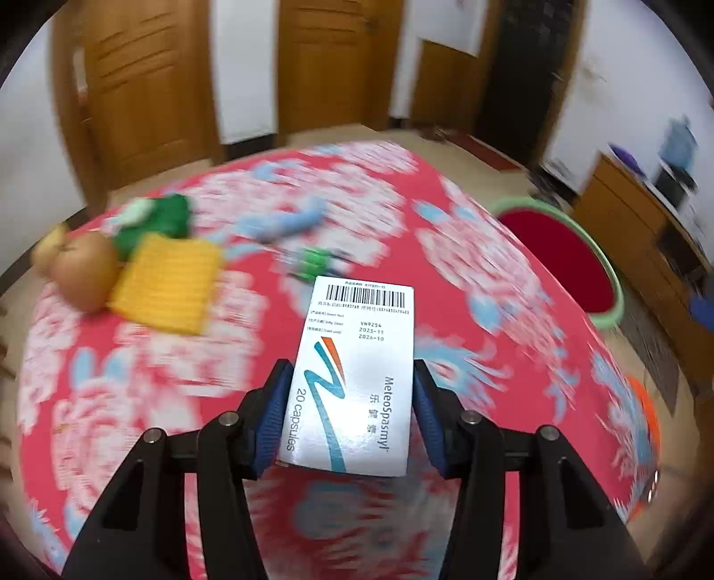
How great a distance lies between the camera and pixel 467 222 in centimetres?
27.0

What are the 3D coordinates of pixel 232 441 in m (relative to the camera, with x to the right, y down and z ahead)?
(-0.035, 0.042, 0.065)

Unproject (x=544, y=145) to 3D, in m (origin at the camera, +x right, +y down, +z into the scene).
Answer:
(1.616, -1.271, 1.651)

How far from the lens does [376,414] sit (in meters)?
0.097

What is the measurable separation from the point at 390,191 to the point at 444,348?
7.65 inches

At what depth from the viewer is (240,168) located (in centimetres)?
31.6

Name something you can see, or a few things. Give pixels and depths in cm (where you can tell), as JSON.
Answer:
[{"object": "small green toy", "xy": [317, 263], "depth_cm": 19.1}, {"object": "apple", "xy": [85, 268]}, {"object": "red flowered tablecloth", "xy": [147, 393], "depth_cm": 13.3}, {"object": "white medicine box", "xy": [357, 379], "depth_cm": 10.4}]

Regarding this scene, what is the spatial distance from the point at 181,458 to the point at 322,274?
154mm

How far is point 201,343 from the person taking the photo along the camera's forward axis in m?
0.161

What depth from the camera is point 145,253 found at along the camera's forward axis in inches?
6.78

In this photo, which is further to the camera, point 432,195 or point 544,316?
point 432,195

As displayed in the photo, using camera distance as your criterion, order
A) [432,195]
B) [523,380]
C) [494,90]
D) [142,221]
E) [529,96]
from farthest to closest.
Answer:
[494,90] > [529,96] > [432,195] > [142,221] > [523,380]

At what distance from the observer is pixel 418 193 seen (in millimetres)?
297

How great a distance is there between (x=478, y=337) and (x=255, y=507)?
0.583 ft

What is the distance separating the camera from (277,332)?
17.2cm

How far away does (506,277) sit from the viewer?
0.727 feet

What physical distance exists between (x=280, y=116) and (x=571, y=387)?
1918 millimetres

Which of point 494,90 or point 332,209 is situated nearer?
point 332,209
